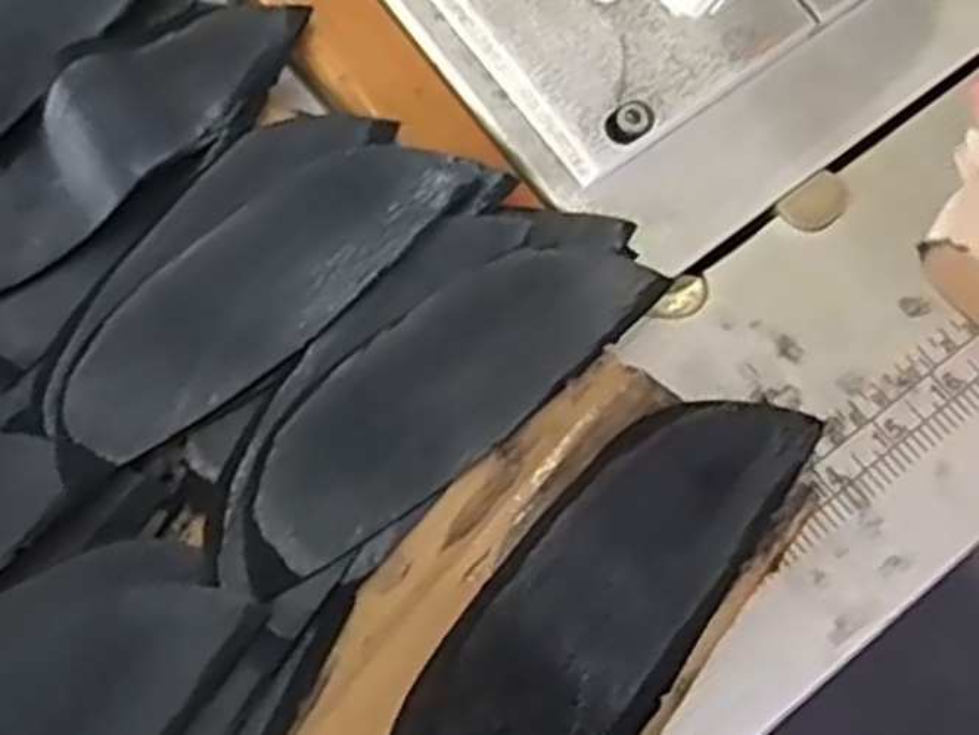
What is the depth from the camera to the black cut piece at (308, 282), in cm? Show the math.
Edges: (69, 439), (447, 157)
True span parallel to the image plane ≈ 14.1 cm
Apparent span = √((447 - 69)² + (439 - 157)²) = 472 px
Focal length ≈ 1050 px
Depth = focal length · true span / apparent span = 1050 · 14.1 / 472 = 31.4 cm
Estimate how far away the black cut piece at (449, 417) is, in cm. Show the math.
Edges: (257, 531), (620, 255)
True span parallel to the image plane ≈ 13.4 cm
Apparent span = √((620 - 257)² + (531 - 255)²) = 456 px
Depth = focal length · true span / apparent span = 1050 · 13.4 / 456 = 30.9 cm
